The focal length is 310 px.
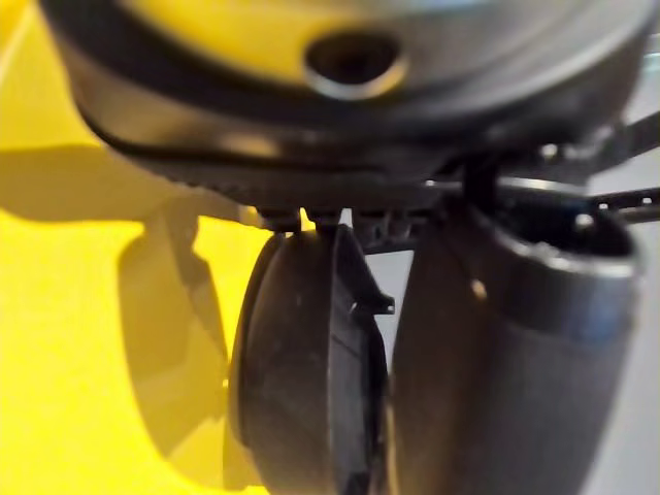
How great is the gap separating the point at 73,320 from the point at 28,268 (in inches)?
0.71

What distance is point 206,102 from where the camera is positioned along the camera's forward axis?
4.7 centimetres

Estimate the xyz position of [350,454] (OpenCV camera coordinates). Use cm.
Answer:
(0.2, 6.5, 10.8)

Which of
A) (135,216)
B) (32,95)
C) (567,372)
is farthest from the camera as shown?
(135,216)

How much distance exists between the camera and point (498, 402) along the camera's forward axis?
49 mm

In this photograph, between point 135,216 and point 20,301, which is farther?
point 135,216

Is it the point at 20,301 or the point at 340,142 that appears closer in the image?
the point at 340,142

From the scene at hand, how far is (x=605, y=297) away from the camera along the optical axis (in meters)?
0.042

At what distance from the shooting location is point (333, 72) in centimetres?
4.5

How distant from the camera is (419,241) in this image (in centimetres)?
6.6

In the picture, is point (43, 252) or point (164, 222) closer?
point (43, 252)

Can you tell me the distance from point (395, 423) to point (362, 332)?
4.3cm

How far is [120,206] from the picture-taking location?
0.337ft

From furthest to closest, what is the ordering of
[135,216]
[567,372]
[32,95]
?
[135,216] → [32,95] → [567,372]

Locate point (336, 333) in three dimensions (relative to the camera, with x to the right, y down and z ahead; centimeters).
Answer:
(-0.3, 2.4, 11.0)

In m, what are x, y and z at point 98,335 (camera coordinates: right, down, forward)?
(-0.075, 0.021, 0.095)

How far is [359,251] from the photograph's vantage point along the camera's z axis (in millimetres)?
143

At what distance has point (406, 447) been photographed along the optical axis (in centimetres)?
6.7

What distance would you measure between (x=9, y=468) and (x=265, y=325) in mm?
74

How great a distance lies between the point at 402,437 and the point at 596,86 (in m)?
0.073

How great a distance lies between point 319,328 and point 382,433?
0.128 feet

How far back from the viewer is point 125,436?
0.327ft

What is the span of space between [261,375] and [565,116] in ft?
0.379
